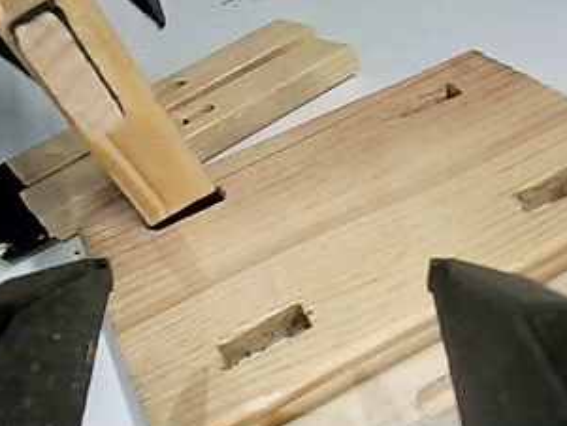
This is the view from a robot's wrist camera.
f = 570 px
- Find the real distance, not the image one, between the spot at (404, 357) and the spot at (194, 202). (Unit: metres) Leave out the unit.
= 0.115
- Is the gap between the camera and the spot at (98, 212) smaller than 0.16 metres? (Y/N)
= N
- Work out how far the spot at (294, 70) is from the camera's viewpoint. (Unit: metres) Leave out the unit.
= 0.332
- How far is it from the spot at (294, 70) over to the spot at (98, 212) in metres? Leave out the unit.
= 0.139
